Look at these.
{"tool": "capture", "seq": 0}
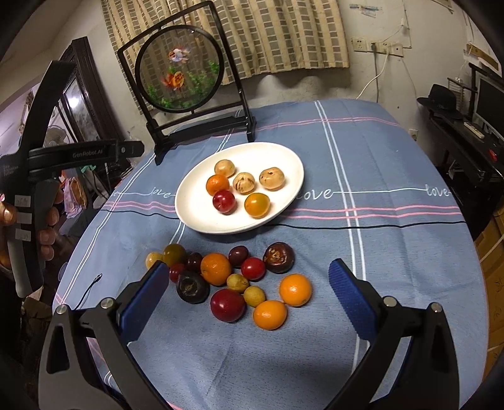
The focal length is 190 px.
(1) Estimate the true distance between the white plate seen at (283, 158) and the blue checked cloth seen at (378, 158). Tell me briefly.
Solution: 202 millimeters or so.
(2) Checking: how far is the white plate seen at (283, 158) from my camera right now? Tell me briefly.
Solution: Roughly 384 millimeters.
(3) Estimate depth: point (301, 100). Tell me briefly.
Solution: Maybe 1035 millimeters.
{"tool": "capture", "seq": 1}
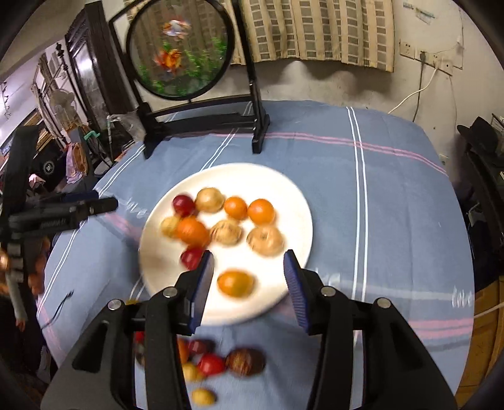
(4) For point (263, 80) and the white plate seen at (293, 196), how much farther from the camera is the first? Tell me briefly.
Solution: Point (263, 80) is farther by 629 millimeters.
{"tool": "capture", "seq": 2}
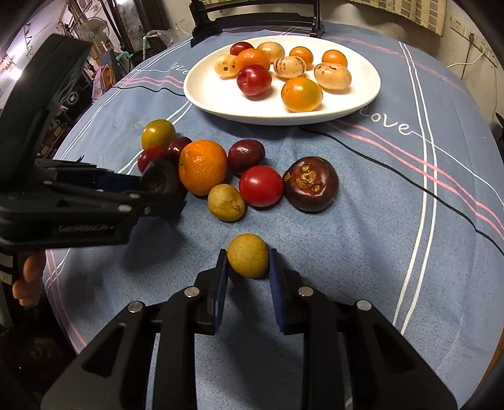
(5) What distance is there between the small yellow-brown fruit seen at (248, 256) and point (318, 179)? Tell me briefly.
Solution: Roughly 69 millimeters in a straight line.
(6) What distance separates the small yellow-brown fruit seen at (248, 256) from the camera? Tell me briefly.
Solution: Close to 107 millimeters.
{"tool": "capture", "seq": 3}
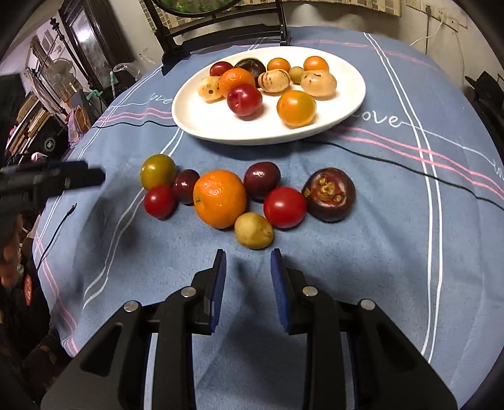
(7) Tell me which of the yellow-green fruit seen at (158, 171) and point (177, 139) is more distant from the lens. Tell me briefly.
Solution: Point (177, 139) is more distant.
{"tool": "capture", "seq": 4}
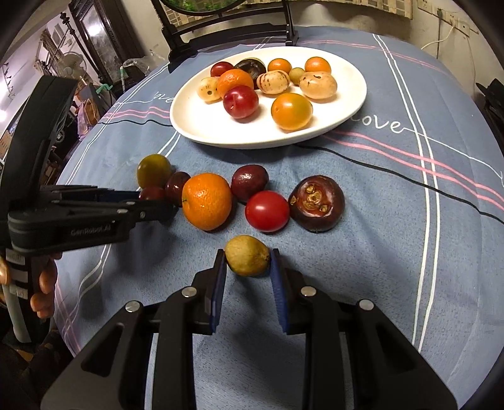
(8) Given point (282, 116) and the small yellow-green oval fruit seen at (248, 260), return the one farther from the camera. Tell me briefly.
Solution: I think point (282, 116).
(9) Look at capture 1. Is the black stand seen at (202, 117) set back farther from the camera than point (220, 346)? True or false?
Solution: True
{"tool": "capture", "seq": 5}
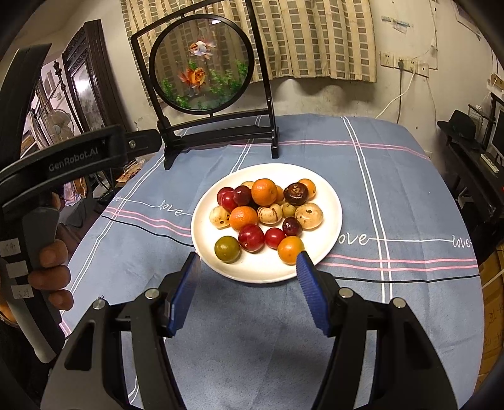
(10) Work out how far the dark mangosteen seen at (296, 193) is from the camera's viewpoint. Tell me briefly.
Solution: Close to 304 millimeters.
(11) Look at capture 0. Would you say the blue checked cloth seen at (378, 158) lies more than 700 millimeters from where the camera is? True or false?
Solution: False
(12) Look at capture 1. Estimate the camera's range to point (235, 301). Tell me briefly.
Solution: The depth is 213 millimeters.
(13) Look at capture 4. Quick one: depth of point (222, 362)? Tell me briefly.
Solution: Around 104 millimeters.
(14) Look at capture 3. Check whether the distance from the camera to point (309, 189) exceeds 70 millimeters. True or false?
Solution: True
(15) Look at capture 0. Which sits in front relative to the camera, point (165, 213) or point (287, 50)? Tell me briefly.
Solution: Going with point (165, 213).
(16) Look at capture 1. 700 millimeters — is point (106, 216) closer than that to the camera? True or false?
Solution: True
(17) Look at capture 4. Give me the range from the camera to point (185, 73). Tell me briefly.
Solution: Around 355 millimeters.
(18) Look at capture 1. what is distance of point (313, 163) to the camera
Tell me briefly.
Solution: About 340 millimeters.
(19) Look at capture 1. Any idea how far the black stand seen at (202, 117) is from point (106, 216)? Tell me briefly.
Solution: They're about 342 millimeters apart.
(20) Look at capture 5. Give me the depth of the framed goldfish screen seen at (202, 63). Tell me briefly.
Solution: 389 millimeters, roughly.
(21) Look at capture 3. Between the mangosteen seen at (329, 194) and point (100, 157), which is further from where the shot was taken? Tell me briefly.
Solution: point (100, 157)
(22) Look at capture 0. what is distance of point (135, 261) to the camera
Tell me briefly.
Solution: The camera is 321 millimeters from point (135, 261).
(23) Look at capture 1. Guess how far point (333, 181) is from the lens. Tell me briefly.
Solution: Depth: 302 millimeters.
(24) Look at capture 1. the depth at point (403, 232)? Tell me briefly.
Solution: That's 214 millimeters.
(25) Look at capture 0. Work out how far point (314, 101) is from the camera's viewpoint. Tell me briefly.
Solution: About 588 millimeters from the camera.
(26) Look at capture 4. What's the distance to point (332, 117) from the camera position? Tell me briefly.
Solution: The depth is 178 millimeters.
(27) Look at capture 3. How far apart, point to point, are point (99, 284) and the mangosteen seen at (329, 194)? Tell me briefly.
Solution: About 247 millimeters.
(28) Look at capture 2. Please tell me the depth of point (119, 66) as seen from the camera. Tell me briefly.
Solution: It's roughly 1186 millimeters from the lens.
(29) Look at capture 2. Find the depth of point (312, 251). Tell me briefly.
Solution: Estimated at 125 millimeters.
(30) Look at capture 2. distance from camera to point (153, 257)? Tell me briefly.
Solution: Approximately 143 millimeters.
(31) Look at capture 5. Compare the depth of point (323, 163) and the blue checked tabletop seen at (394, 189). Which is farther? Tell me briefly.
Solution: Point (323, 163) is more distant.
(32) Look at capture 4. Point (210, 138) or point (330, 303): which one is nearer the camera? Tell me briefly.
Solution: It's point (330, 303).
